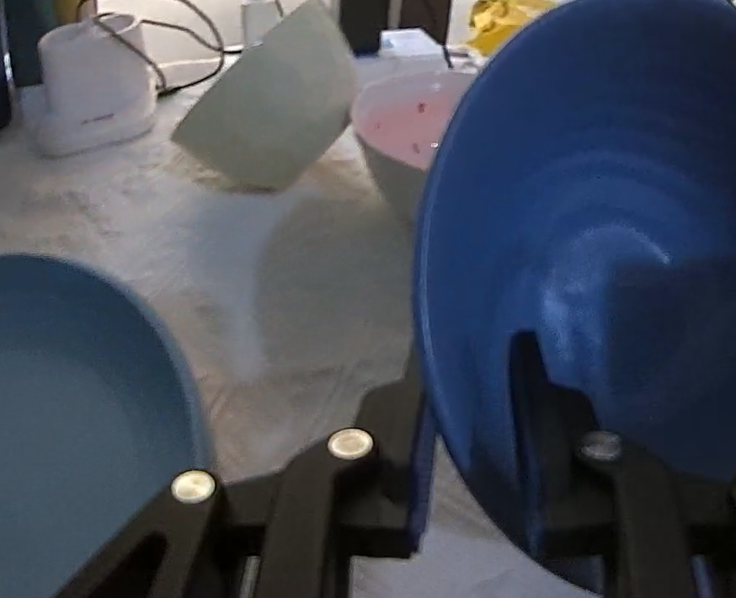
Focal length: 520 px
Subtracting the depth of the surface at (426,331) from that of the surface at (79,98) gives 24.0 centimetres.
The surface at (734,421) appears at a camera distance of 14.0 centimetres.
Looking through the camera, the dark blue plate near (658,255) is about 16.4 centimetres away.
The camera sees the surface at (726,12) at a depth of 10.5 centimetres.
Looking through the camera, the surface at (454,81) is about 30.0 centimetres away.
Comparing how far the surface at (159,293) and the surface at (698,9) are from the camera, the nearer is the surface at (698,9).
The dark blue plate near (658,255) and the surface at (698,9) sit about 8.9 centimetres from each other.
